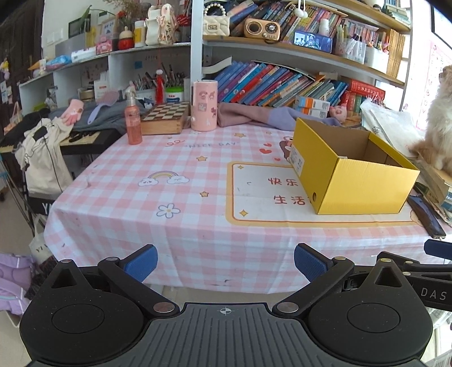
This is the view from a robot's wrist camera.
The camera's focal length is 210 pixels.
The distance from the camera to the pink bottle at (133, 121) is 0.516m.
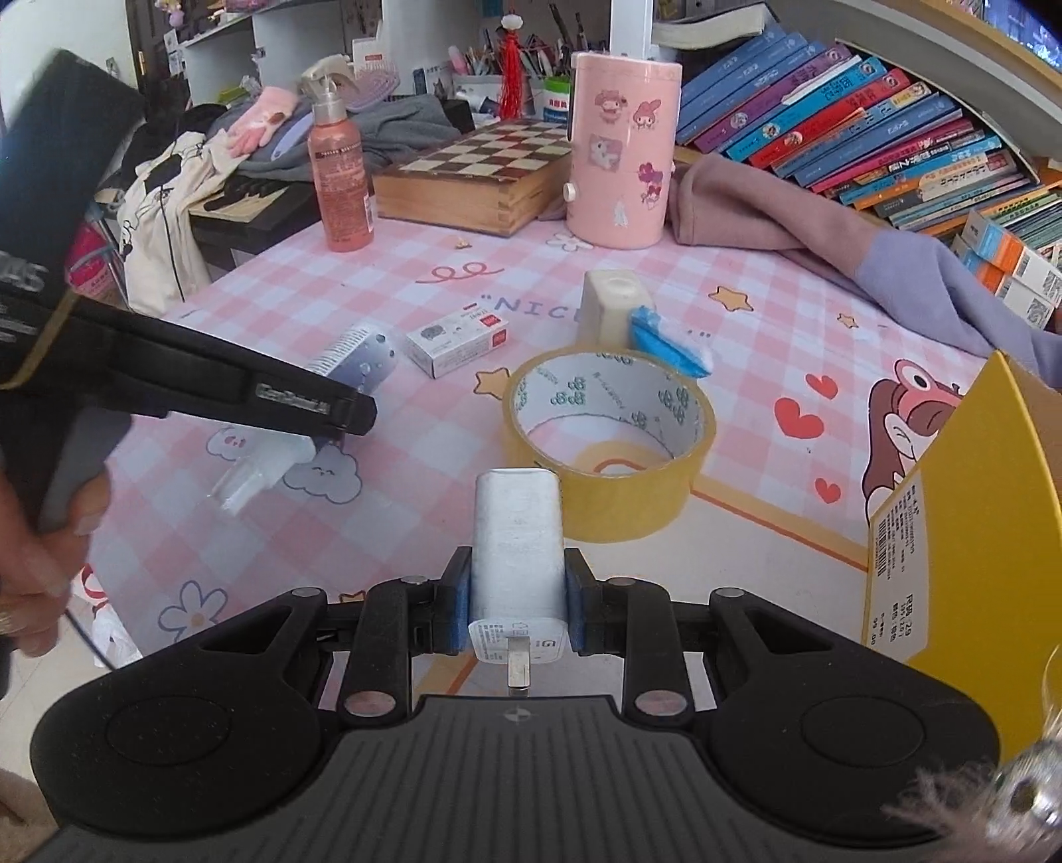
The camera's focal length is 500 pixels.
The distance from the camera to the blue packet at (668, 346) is 0.228m.
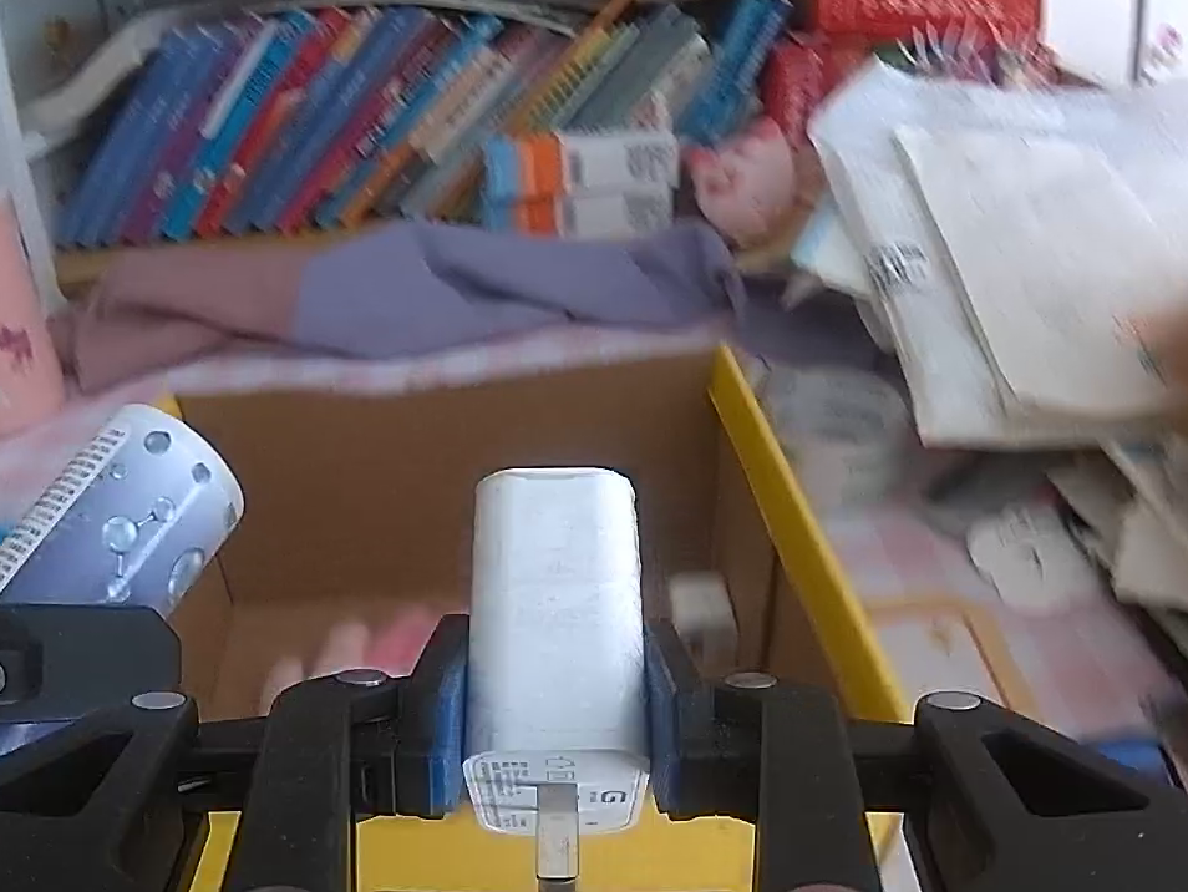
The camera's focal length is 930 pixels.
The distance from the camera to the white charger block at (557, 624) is 0.119m.
